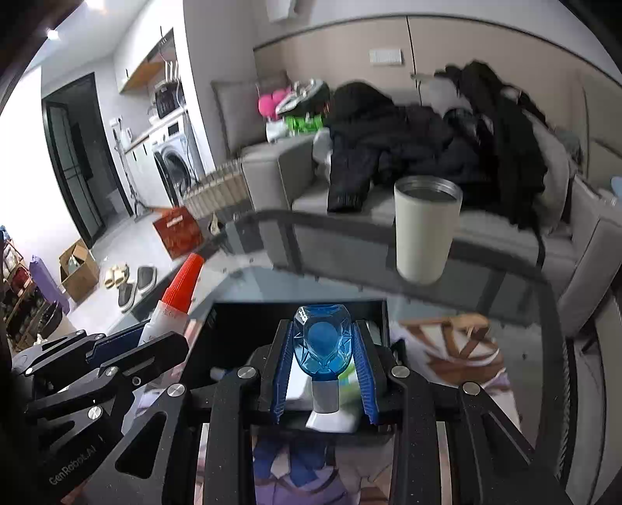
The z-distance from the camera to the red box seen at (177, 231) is 124 cm.
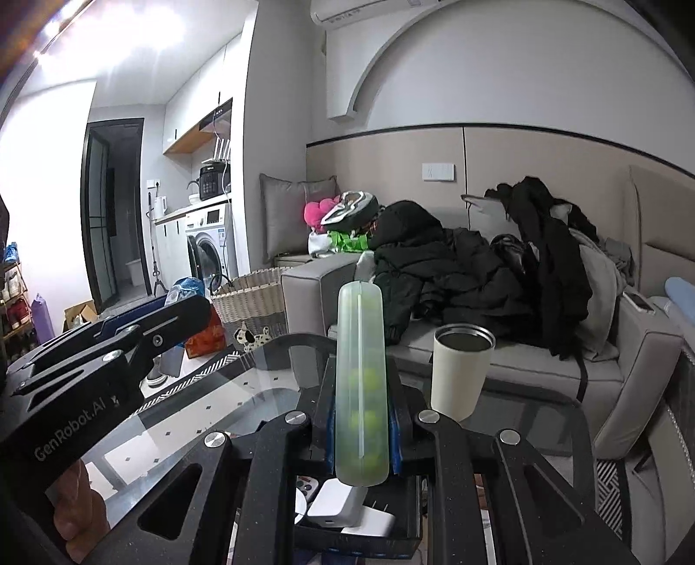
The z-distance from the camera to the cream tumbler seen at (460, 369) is 31 cm.
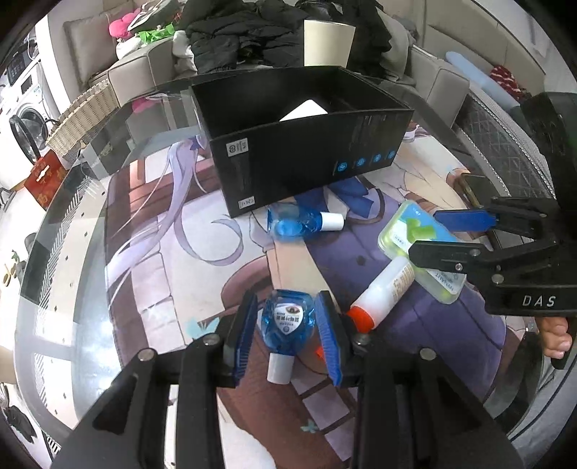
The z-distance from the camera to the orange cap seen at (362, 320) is 11 cm.
